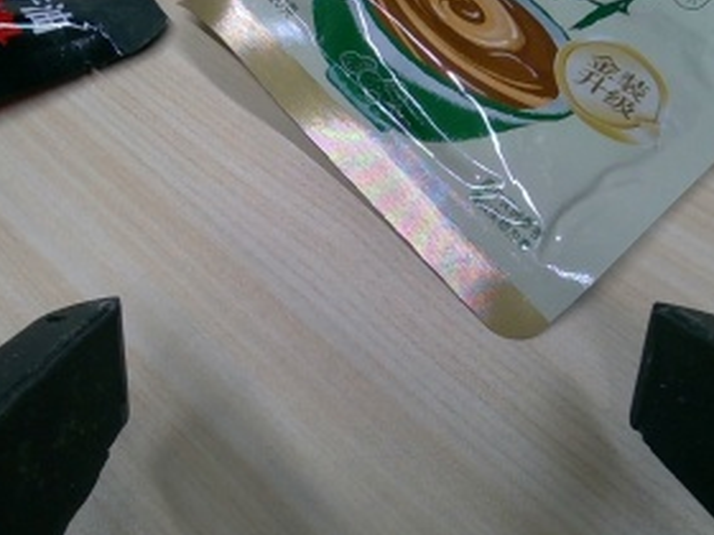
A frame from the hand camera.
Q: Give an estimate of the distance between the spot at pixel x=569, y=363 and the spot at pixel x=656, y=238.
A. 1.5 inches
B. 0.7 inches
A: A.
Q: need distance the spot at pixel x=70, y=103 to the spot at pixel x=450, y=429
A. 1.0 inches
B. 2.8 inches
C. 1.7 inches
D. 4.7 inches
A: D.
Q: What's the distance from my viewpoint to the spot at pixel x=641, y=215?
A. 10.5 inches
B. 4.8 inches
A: B.
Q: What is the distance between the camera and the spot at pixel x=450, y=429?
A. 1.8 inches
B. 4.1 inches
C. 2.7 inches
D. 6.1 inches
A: B.
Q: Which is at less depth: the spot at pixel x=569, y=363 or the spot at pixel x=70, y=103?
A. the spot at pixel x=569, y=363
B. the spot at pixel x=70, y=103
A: A.
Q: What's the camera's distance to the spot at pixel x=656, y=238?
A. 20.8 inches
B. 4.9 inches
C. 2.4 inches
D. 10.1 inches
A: B.
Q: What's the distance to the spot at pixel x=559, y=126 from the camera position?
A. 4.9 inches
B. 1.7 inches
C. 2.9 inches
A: A.
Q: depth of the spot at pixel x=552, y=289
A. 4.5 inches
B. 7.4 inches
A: A.
